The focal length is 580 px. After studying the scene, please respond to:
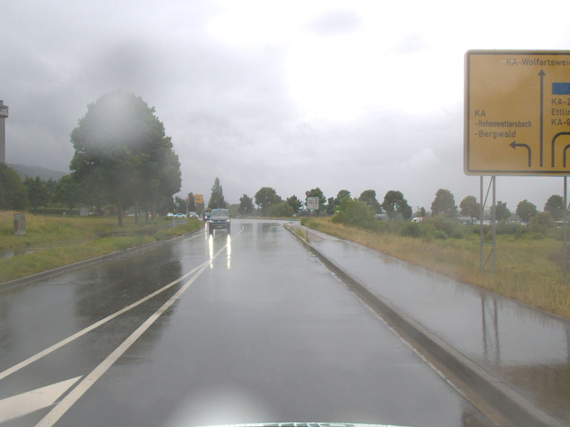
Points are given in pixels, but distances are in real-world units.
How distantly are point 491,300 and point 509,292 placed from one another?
31.2 inches

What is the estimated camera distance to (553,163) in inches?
512

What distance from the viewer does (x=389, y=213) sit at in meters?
13.6

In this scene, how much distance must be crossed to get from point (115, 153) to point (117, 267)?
26358 millimetres

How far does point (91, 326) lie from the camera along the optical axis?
782 centimetres

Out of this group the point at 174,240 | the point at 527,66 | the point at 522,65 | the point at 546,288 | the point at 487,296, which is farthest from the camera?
the point at 174,240

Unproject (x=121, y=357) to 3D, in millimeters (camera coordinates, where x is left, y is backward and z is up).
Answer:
(1722, -6034, -1443)

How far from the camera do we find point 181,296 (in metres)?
10.6

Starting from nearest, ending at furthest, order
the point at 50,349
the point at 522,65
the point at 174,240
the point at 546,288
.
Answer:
1. the point at 50,349
2. the point at 546,288
3. the point at 522,65
4. the point at 174,240

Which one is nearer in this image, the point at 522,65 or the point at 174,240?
the point at 522,65

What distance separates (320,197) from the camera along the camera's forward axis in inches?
2810

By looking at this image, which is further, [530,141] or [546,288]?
[530,141]

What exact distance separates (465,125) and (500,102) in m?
0.89

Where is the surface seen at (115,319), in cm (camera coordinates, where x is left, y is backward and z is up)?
(244, -830, -146)

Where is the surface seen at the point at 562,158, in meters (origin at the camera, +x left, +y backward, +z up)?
(-6.24, -13.00, 1.18)

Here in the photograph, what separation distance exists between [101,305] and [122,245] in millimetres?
14229

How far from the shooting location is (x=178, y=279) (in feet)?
43.5

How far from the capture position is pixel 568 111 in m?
13.0

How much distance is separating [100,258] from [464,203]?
1246 cm

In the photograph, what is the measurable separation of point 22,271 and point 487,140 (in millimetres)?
11384

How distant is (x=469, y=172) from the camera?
13034 mm

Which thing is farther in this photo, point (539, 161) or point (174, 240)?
point (174, 240)

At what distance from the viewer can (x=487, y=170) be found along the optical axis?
13.0m
